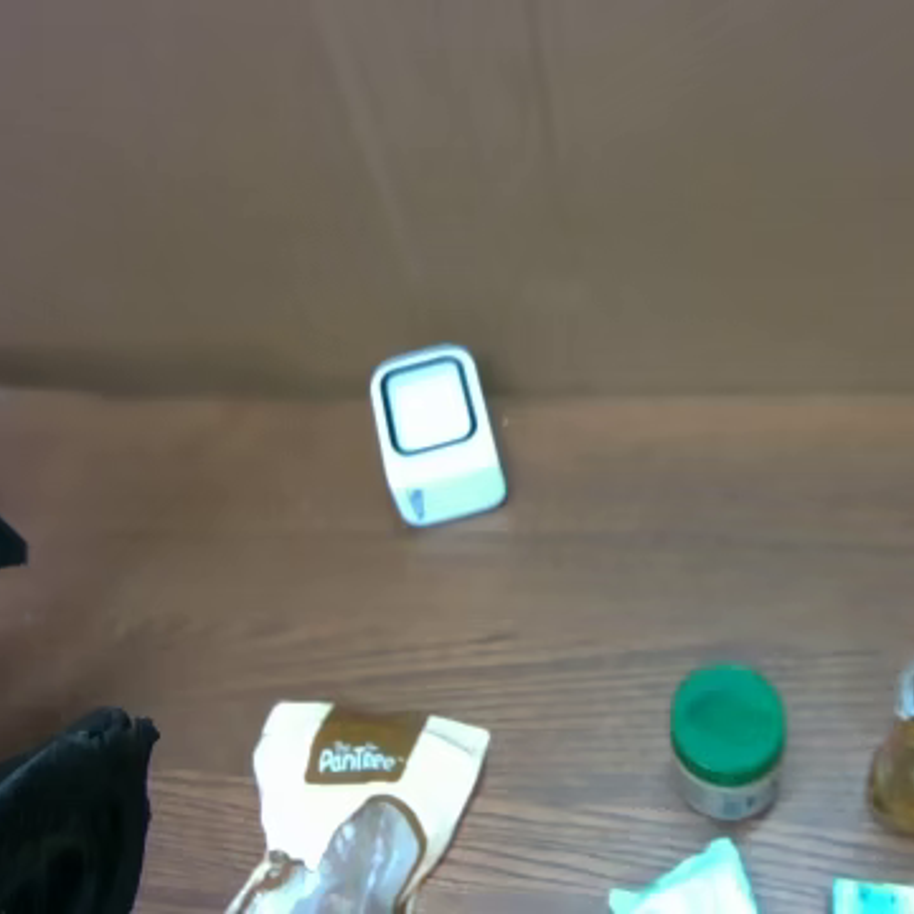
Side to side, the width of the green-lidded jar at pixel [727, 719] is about 0.061 m.
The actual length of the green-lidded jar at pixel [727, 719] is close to 0.090 m.
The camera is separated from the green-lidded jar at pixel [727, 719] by 0.465 m.
